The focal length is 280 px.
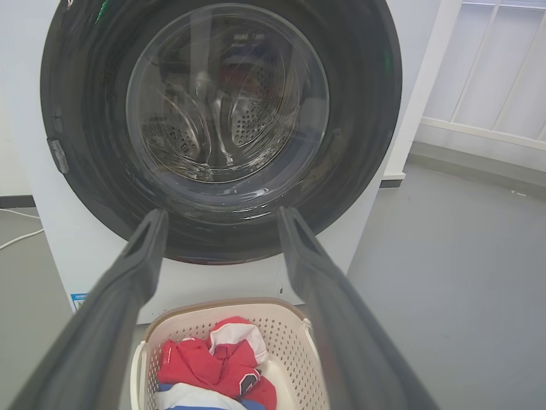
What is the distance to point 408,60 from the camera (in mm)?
448

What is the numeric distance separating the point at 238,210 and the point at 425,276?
71.1 centimetres

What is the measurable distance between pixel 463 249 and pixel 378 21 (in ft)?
3.197

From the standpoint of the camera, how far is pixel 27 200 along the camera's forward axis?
0.925 metres

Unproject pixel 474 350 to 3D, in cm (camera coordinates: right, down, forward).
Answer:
(47.7, 34.7, 71.5)

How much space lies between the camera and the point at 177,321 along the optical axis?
0.506 meters

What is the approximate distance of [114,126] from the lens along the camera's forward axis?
37.1 centimetres

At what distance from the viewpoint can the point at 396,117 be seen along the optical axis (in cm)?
43.5

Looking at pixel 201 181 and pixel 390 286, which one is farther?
pixel 390 286

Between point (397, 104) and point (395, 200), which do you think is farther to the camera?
point (395, 200)

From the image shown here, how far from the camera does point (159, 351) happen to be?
0.477 m

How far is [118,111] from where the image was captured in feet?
1.207

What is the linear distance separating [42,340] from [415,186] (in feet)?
5.193

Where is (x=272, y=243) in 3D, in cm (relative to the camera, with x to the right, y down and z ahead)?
(-0.2, 6.8, 50.3)

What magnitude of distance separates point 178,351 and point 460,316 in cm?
74.0

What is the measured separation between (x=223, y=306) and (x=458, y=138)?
1878 mm

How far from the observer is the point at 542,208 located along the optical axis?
4.609ft

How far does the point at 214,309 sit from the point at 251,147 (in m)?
0.318

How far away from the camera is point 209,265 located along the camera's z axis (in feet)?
1.651

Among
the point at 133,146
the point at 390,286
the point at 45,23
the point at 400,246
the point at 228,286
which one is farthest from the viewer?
the point at 400,246

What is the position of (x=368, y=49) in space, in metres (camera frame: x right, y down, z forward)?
(0.126, -0.207, 0.379)

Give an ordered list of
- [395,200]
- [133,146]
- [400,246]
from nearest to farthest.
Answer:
[133,146]
[400,246]
[395,200]
